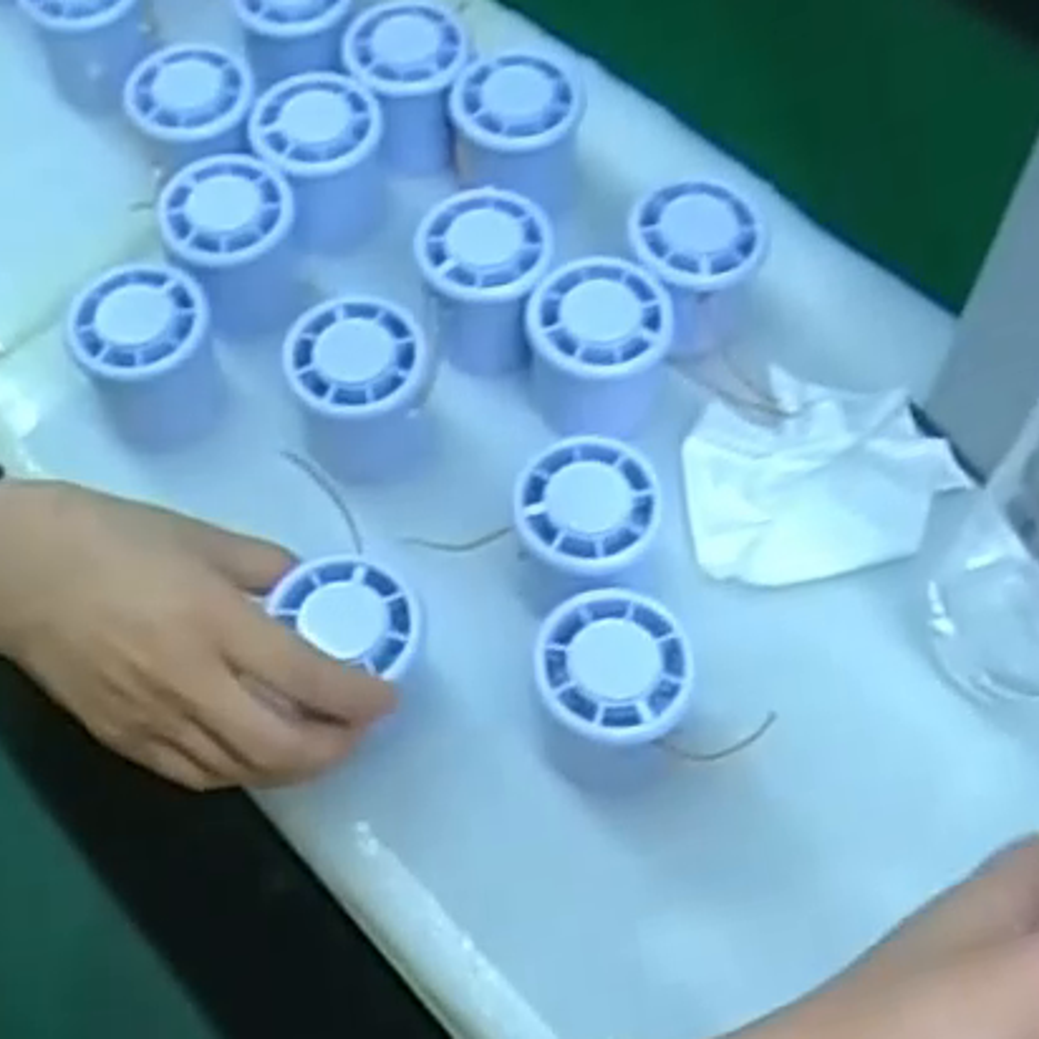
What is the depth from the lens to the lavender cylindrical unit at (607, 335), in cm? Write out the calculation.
Edges: (598, 255), (598, 435)
Real size across the line of sight ≈ 7.2 cm
Size in pixels = 435 - 255 = 180 px
Focal length ≈ 1450 px
Distance from the camera = focal length * real size / size in pixels = 1450 * 7.2 / 180 = 58.0 cm
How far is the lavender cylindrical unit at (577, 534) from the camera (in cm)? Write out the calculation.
Edges: (581, 436), (581, 592)
Real size across the line of sight ≈ 5.8 cm
Size in pixels = 592 - 436 = 156 px
Distance from the camera = focal length * real size / size in pixels = 1450 * 5.8 / 156 = 53.9 cm
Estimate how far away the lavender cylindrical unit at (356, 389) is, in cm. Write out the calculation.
Edges: (356, 296), (356, 483)
Real size across the line of sight ≈ 7.4 cm
Size in pixels = 483 - 296 = 187 px
Distance from the camera = focal length * real size / size in pixels = 1450 * 7.4 / 187 = 57.4 cm
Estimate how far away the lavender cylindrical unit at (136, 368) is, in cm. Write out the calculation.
Edges: (146, 263), (146, 450)
Real size across the line of sight ≈ 7.7 cm
Size in pixels = 450 - 263 = 187 px
Distance from the camera = focal length * real size / size in pixels = 1450 * 7.7 / 187 = 59.7 cm
